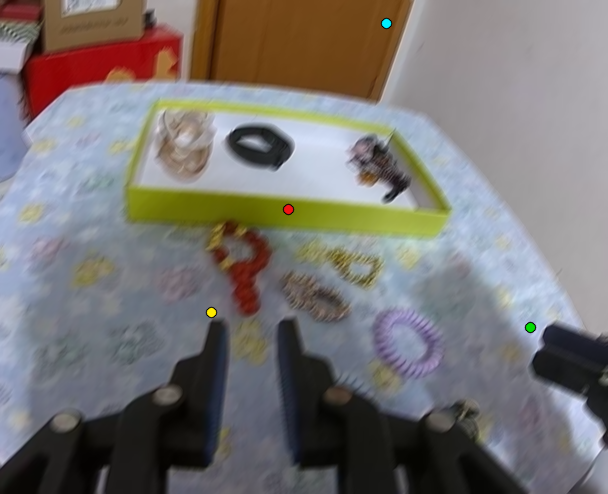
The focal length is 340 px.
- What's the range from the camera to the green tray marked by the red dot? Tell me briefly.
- About 25.1 cm from the camera.
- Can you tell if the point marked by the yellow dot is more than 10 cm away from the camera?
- yep
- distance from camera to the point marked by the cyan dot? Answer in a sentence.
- I'd estimate 115.8 cm.
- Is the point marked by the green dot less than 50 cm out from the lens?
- yep
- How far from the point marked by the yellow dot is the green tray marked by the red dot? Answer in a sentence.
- I'd say 9.7 cm.
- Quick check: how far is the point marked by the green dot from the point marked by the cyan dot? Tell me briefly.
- roughly 133.8 cm
